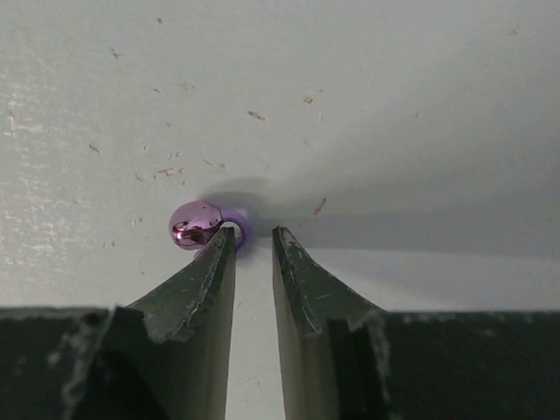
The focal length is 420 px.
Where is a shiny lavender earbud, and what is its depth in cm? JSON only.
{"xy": [197, 219], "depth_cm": 15.1}
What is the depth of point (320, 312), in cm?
7.5
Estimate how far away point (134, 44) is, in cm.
13.6
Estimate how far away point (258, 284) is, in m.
0.161
